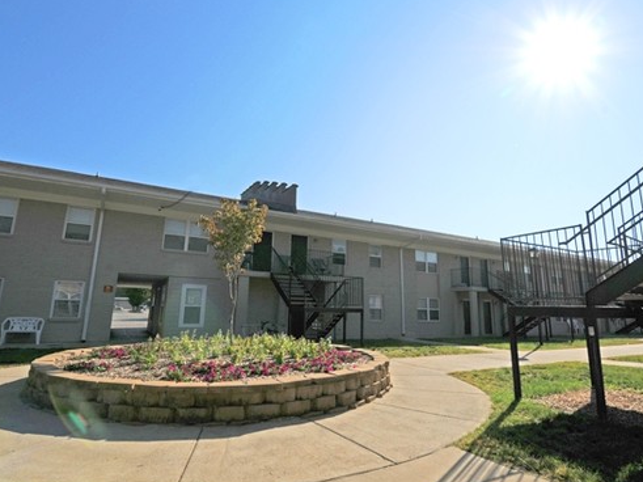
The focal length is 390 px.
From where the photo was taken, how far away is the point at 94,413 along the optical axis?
4987mm

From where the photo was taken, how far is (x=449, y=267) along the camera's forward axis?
23.4m

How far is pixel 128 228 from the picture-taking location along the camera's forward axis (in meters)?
15.1

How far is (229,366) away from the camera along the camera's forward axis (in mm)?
6161

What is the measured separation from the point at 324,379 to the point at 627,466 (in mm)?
3399

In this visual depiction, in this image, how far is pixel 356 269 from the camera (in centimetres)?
2006

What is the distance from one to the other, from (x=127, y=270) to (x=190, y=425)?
1159cm

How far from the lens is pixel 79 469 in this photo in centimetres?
347

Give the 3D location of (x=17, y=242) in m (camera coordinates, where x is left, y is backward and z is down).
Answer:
(10.45, -13.41, 0.07)

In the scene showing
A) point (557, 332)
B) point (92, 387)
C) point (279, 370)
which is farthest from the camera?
point (557, 332)

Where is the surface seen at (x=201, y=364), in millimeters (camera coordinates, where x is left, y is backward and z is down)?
(1896, -6180, 1951)

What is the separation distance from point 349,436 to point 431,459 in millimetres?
1007

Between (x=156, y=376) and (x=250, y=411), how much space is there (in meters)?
1.59

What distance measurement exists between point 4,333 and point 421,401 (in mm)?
13520

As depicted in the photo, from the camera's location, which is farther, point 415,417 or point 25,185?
point 25,185

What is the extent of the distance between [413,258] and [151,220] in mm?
13782

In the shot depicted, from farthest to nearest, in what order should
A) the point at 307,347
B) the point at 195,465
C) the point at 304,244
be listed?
the point at 304,244 > the point at 307,347 > the point at 195,465

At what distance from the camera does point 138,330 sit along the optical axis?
21.0m

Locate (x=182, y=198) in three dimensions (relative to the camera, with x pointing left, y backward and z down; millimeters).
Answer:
(5359, -15046, -1645)

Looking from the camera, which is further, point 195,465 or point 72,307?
point 72,307

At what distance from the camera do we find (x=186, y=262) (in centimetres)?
1586

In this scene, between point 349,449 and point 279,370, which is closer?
point 349,449

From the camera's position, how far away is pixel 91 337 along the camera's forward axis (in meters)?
13.9
